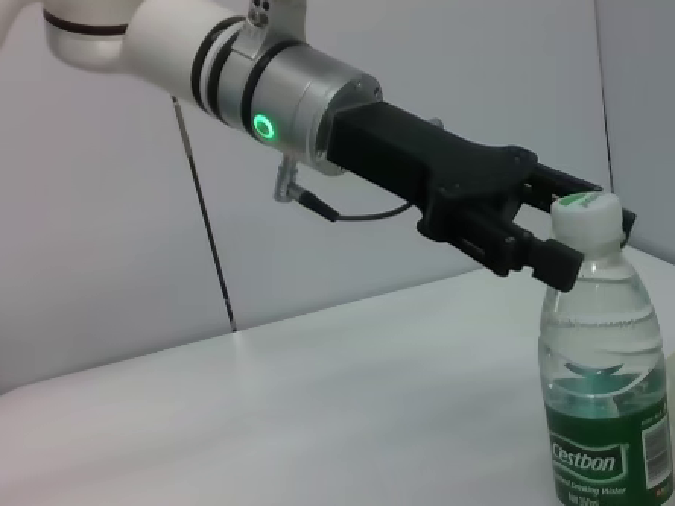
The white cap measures 3.1cm across.
